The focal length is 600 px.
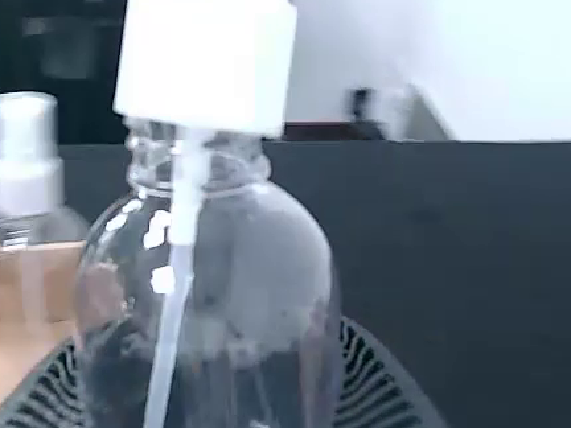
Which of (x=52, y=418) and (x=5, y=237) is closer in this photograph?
(x=52, y=418)

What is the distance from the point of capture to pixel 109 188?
0.39 m

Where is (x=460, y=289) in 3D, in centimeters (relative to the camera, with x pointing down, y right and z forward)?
(4.2, 9.5, 33.4)

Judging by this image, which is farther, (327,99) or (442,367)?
(327,99)

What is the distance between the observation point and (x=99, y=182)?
0.40m

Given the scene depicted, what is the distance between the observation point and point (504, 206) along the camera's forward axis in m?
0.40

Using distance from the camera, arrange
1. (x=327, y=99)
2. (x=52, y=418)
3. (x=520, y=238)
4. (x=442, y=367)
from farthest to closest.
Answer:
(x=327, y=99) > (x=520, y=238) > (x=442, y=367) > (x=52, y=418)

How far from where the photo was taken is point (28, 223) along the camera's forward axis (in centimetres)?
20.4

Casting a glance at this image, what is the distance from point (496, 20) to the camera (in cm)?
97.0

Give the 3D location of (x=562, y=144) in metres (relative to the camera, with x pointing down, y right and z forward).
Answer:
(-0.052, 0.207, 0.467)

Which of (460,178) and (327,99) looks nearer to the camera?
(460,178)

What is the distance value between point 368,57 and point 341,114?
0.16 metres

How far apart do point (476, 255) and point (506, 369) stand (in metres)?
0.08

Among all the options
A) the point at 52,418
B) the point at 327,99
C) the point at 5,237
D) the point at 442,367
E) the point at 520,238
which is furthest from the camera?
the point at 327,99

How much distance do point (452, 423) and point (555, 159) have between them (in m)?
0.26

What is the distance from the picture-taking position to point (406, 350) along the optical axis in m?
0.30

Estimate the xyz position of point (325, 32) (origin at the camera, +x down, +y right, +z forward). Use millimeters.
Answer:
(-463, 102, 1544)

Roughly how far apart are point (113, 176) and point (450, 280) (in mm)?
227

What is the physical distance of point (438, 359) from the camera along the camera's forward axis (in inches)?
11.61

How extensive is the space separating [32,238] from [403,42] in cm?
117.1

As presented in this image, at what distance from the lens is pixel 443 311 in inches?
12.63

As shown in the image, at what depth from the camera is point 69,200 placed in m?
0.38

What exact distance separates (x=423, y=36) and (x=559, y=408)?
1.02 m
